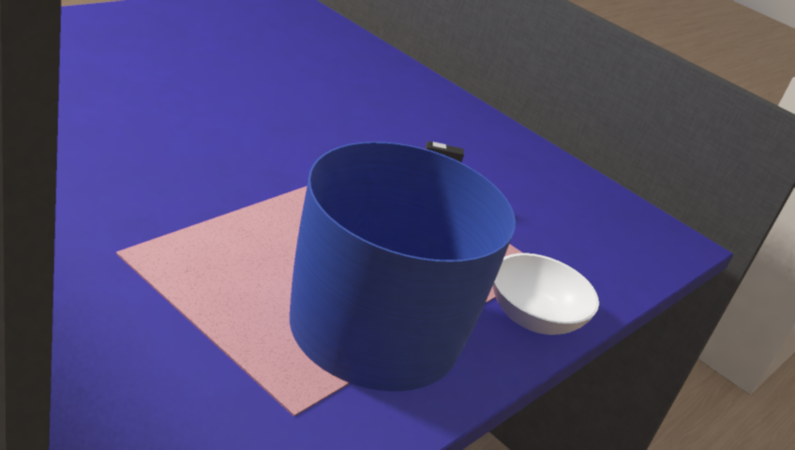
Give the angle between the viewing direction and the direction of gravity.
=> 58 degrees
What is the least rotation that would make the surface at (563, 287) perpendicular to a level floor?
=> 35 degrees
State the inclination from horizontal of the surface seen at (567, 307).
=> 40 degrees
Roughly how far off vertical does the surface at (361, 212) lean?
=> 3 degrees
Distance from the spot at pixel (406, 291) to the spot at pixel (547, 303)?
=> 31.1 cm
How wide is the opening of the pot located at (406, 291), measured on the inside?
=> 20.0 cm
